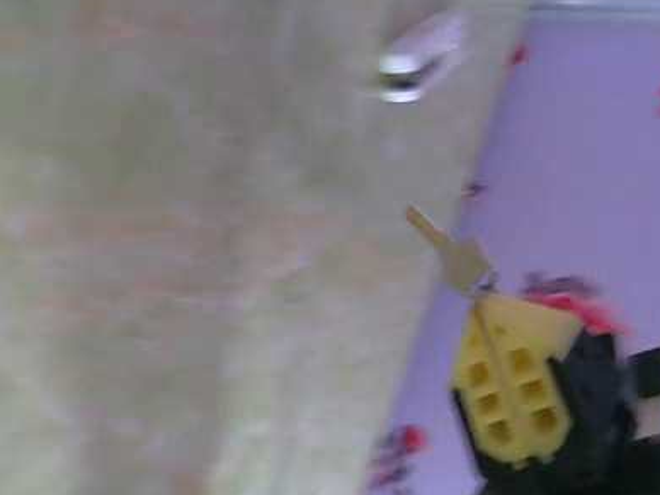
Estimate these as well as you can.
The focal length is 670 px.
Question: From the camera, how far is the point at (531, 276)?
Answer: approximately 753 millimetres

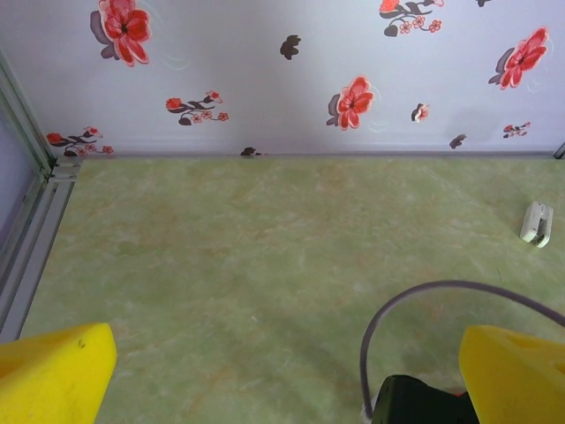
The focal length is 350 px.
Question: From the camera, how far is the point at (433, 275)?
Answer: approximately 584 millimetres

